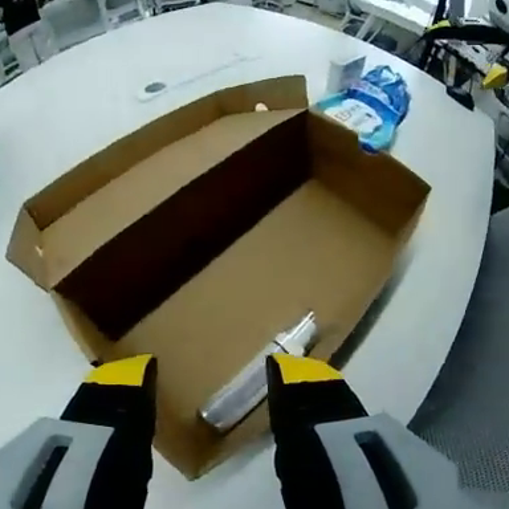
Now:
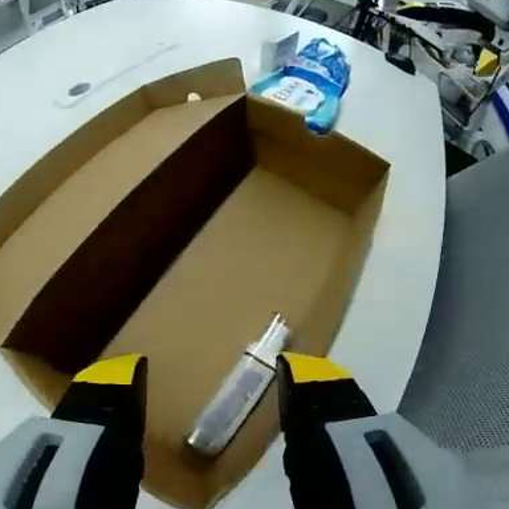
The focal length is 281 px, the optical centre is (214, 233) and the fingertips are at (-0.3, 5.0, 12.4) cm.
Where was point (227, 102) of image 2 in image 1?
[289, 115]
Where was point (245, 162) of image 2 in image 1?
[302, 173]
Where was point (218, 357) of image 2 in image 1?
[247, 341]
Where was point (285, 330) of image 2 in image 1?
[313, 327]
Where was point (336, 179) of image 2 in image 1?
[381, 197]
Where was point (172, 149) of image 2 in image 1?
[235, 149]
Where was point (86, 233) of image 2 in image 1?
[144, 212]
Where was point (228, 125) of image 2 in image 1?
[288, 136]
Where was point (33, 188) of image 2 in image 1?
[105, 167]
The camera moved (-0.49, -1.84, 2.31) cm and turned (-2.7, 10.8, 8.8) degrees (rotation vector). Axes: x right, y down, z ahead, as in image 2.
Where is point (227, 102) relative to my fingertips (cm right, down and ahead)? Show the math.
Match in image 1: (289, 115)
Lens distortion: too large to triangulate
Estimated depth ≈ 23.5 cm
Right of the camera ≈ 1.2 cm
Down from the camera ≈ -11.9 cm
From the fingertips = (right, down, depth) − fingertips = (1.2, -11.9, 23.5) − (-0.3, 5.0, 12.4) = (1.5, -16.9, 11.1) cm
Between the fingers? no
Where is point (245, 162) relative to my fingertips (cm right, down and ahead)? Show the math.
Match in image 1: (302, 173)
Lens distortion: small
With the camera's turn undone = (302, 173) rotated by (2.7, -10.8, -8.8) degrees = (237, 153)
Parallax in y = 153 − 162 = -9 px, too small to triangulate
Estimated depth ≈ 30.1 cm
Right of the camera ≈ 3.5 cm
Down from the camera ≈ -7.8 cm
From the fingertips = (right, down, depth) − fingertips = (3.5, -7.8, 30.1) − (-0.3, 5.0, 12.4) = (3.8, -12.8, 17.7) cm
Between the fingers? no
